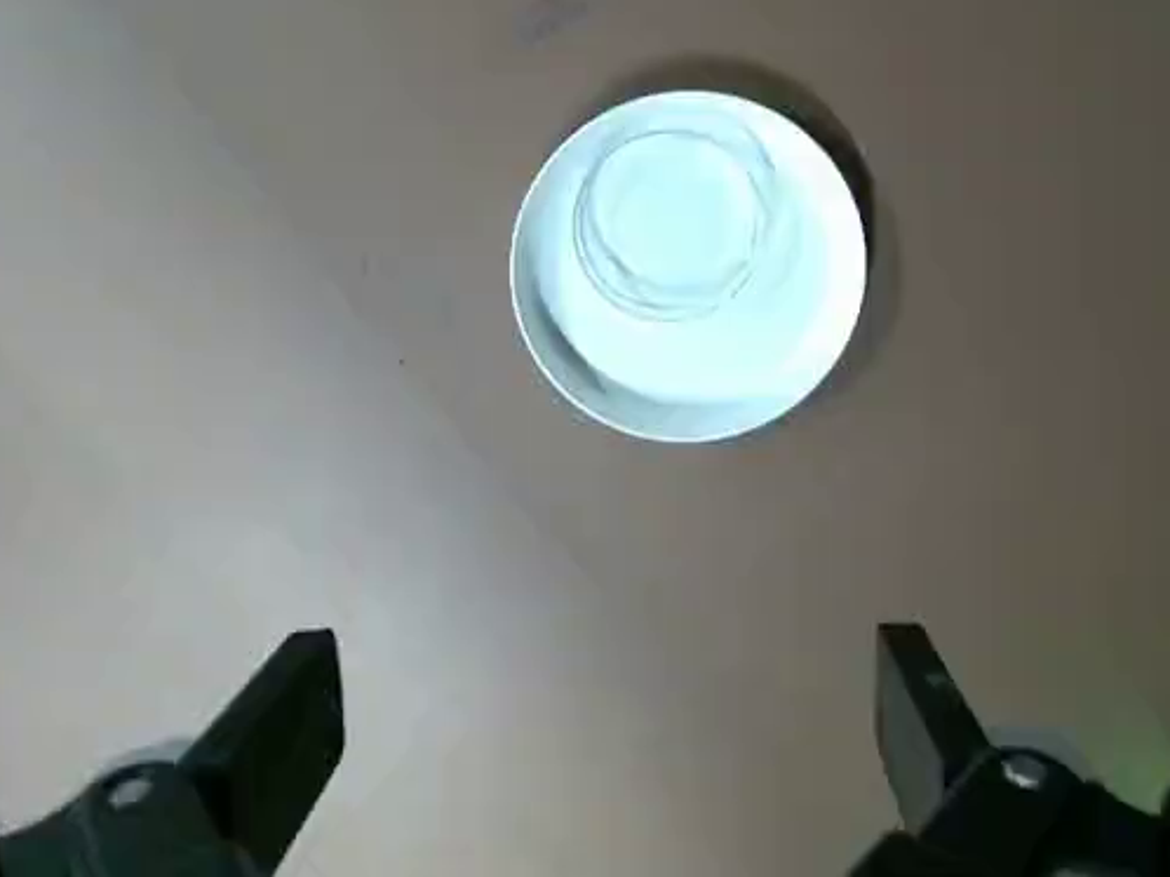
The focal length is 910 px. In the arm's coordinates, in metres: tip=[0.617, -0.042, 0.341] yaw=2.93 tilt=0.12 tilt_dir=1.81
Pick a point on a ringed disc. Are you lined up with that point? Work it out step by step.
Ringed disc: at (687, 269)
Spot straight below the gripper: (618, 280)
Offset right in the image ≈ 0.037 m
Offset up in the image ≈ 0.006 m
Image right, in the arm's axes = (cos(yaw), sin(yaw)) = (cos(2.93), sin(2.93)) = (-0.978, 0.210)
Image up, in the arm's axes = (-sin(yaw), cos(yaw)) = (-0.210, -0.978)
Move = offset right × image right + offset up × image up = 0.037 × (-0.978, 0.210) + 0.006 × (-0.210, -0.978) = (-0.037, 0.002) m
New position = tip + move = (0.617, -0.042) + (-0.037, 0.002) = (0.580, -0.040) m
Length of the move = √((-0.037)² + 0.002²) = 0.037 m
Lined up (within 0.02 m)? 0.037 ≥ 0.02, so no
